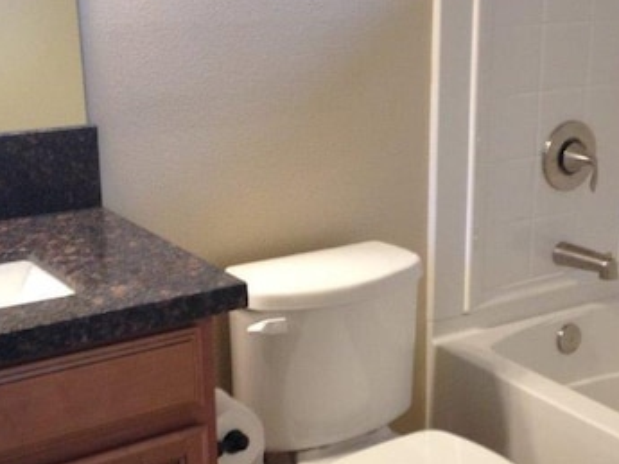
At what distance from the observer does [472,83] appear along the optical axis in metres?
2.32

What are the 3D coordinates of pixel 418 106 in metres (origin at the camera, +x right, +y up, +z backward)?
(0.24, 0.27, -2.28)

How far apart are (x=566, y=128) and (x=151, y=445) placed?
1.41m

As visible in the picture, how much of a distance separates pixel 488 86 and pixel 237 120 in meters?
0.62

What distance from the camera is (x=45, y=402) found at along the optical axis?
143cm

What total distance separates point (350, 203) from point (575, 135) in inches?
25.5

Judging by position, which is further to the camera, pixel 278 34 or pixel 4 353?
pixel 278 34

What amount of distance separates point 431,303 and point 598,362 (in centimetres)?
54

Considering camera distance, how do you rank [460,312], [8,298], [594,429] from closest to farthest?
[8,298] → [594,429] → [460,312]

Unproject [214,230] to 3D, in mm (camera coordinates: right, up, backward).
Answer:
(-187, 3, -2096)

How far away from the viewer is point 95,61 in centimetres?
190

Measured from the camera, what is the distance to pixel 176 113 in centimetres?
200

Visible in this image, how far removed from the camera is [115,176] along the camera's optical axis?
1977mm

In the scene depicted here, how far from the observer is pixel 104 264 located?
1.64 meters

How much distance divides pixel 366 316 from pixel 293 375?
0.18 m

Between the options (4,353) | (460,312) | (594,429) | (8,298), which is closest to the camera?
(4,353)

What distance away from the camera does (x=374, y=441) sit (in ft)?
6.99

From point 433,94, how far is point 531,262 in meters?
0.54

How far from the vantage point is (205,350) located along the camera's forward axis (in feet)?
5.10

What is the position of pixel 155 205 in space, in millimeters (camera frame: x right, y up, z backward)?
(-293, 51, -2029)

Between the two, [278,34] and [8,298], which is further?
[278,34]

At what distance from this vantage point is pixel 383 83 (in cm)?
222

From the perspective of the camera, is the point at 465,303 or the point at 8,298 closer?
the point at 8,298
